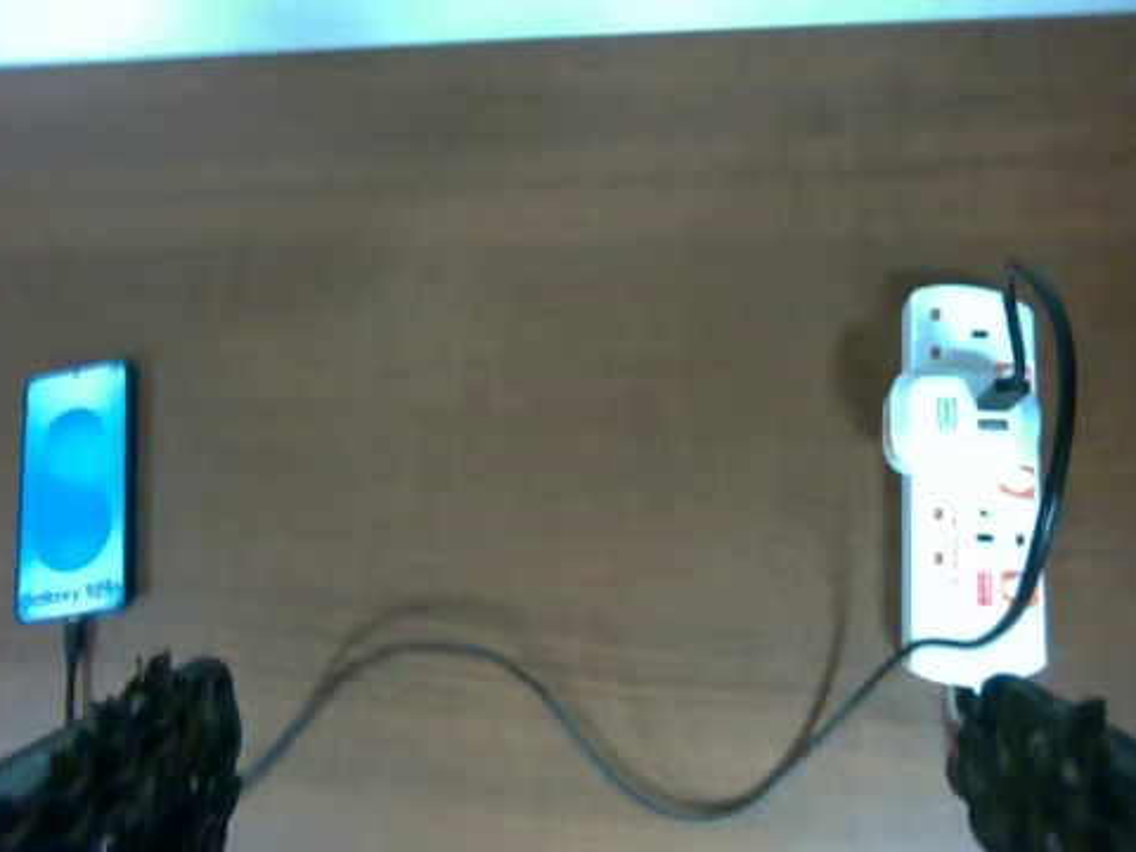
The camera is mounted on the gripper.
Suppose the white adapter gets flicked horizontally so it crosses the whole picture before leaving. Does it go left or right?
Left
If the arm on the image's left takes whichever of the two is further left, which does it take, the phone or the white adapter?
The phone
